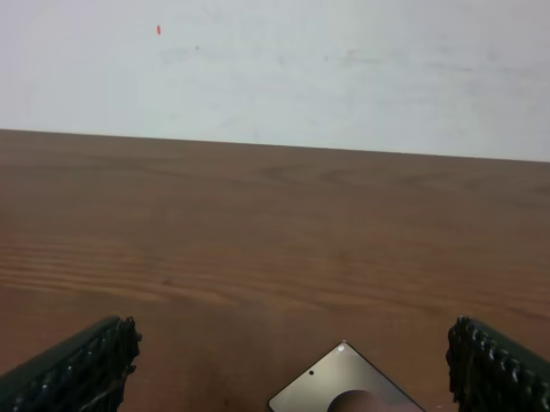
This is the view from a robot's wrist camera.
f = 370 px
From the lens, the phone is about 250 mm away.
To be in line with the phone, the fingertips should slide 34 mm right.
